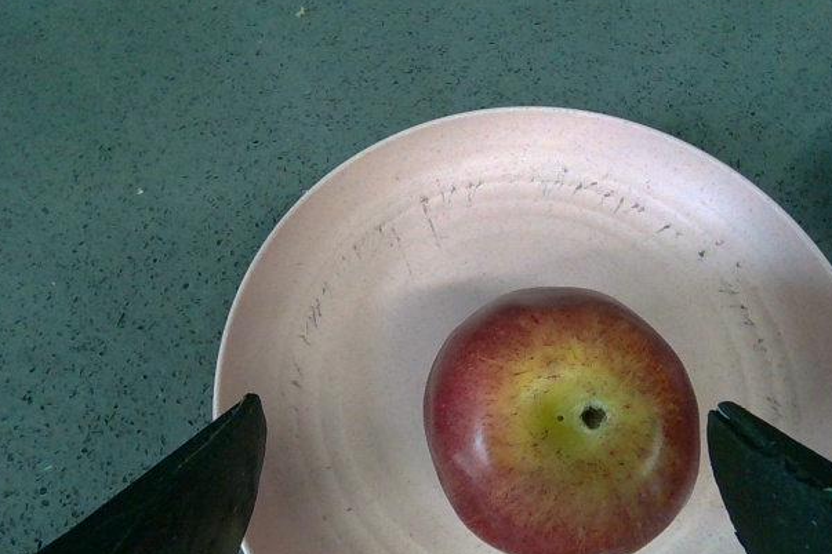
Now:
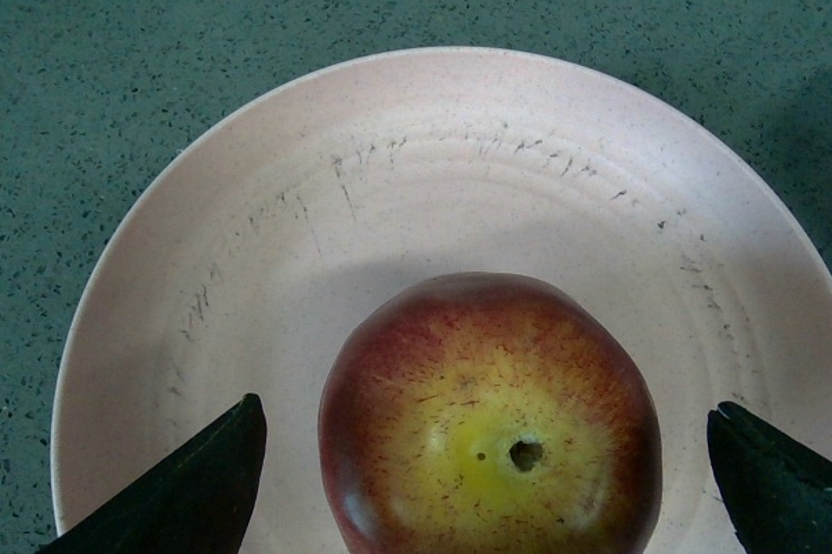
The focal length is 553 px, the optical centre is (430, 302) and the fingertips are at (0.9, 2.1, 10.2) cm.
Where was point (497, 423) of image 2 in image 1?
[572, 392]
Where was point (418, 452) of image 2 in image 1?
[515, 411]
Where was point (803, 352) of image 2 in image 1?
[828, 362]
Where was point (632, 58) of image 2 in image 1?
[675, 111]
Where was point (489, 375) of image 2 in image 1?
[566, 357]
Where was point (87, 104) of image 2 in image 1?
[218, 153]
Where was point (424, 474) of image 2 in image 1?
[519, 427]
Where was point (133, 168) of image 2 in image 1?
[255, 205]
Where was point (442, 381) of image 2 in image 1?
[532, 360]
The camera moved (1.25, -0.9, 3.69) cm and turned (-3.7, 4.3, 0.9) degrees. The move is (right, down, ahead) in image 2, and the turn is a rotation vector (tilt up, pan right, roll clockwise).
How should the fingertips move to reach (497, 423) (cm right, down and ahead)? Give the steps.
In image 1: (572, 392)
Lens distortion: small
With the camera's turn undone = (572, 392) rotated by (3.7, -4.3, -0.9) degrees = (529, 353)
Parallax in y = 353 - 423 = -70 px
Pixels from centre = 353 - 302 = 51 px
Depth = (focal length × move down - pixels from centre × move ahead) / parallax = (553 × (-0.9) - 51 × 3.69) / (-70) = (-497.7 - 188.19) / (-70) = -685.89 / (-70) = 9.8 cm
Right of the camera = (x - centre x) × depth / focal length = (497 - 430) × 9.8 / 553 = 1.2 cm
Down from the camera = (y - centre y) × depth / focal length = (423 - 302) × 9.8 / 553 = 2.1 cm
From the fingertips = (right, down, depth) - fingertips = (1.2, 2.1, 9.8) - (0.9, 2.1, 10.2) = (0.3, 0.0, -0.4) cm
Is that point where the fingertips would close? yes
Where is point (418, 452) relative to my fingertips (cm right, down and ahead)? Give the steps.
In image 1: (515, 411)
Lens distortion: small
With the camera's turn undone = (515, 411) rotated by (3.7, -4.3, -0.9) degrees = (474, 373)
Parallax in y = 373 - 452 = -79 px
Pixels from centre = 373 - 302 = 71 px
Depth = (focal length × move down - pixels from centre × move ahead) / parallax = (553 × (-0.9) - 71 × 3.69) / (-79) = (-497.7 - 261.99) / (-79) = -759.69 / (-79) = 9.6 cm
Right of the camera = (x - centre x) × depth / focal length = (418 - 430) × 9.6 / 553 = -0.2 cm
Down from the camera = (y - centre y) × depth / focal length = (452 - 302) × 9.6 / 553 = 2.6 cm
From the fingertips = (right, down, depth) - fingertips = (-0.2, 2.6, 9.6) - (0.9, 2.1, 10.2) = (-1.1, 0.5, -0.6) cm
Is that point where the fingertips would close? yes
